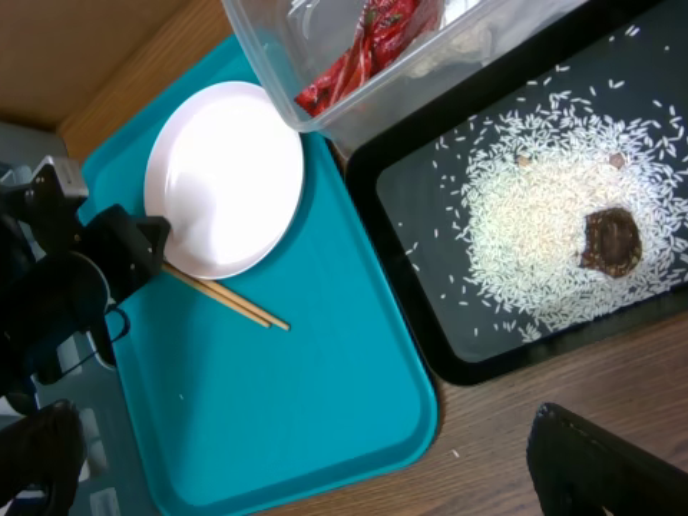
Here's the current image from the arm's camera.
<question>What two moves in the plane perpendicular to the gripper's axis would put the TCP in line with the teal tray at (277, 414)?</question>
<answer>2.5 centimetres to the left / 22.6 centimetres down</answer>
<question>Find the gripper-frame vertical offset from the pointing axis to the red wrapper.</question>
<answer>8.0 centimetres up</answer>
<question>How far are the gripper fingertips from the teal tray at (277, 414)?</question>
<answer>around 33.2 centimetres</answer>
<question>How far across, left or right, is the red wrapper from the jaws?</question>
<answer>5.3 centimetres to the right</answer>
